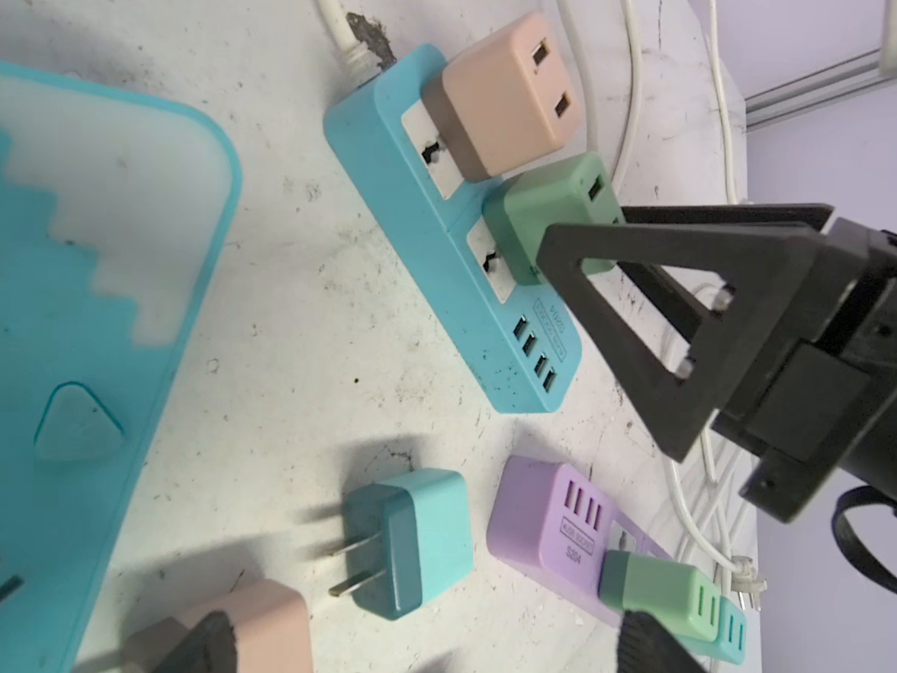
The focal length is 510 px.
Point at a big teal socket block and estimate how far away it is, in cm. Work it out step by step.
Location: (428, 237)
Opposite edges: (375, 78), (542, 412)
Span in pixels = √((542 − 375)² + (412 − 78)²) = 373 px
Actual span ≈ 15.1 cm
Distance = focal length × actual span ÷ span in pixels = 510 × 15.1 ÷ 373 = 20.6 cm
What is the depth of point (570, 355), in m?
0.261
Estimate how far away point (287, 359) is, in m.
0.184
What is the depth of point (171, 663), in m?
0.078
